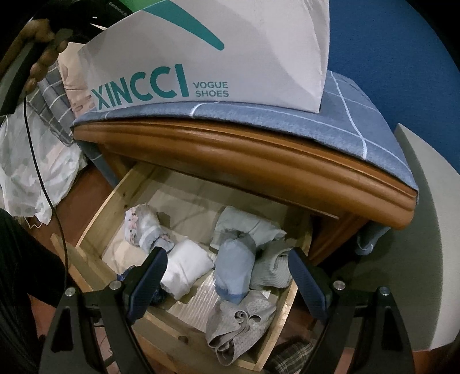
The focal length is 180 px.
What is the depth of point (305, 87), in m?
0.11
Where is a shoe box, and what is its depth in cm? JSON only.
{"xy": [201, 57], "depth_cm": 11.2}
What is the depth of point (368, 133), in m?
0.10
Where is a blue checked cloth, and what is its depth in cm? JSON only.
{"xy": [331, 115], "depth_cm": 12.5}
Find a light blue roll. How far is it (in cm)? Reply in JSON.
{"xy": [234, 265], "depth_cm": 21.5}
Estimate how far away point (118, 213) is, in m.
0.32
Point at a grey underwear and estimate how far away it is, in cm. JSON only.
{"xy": [241, 328], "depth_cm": 14.5}
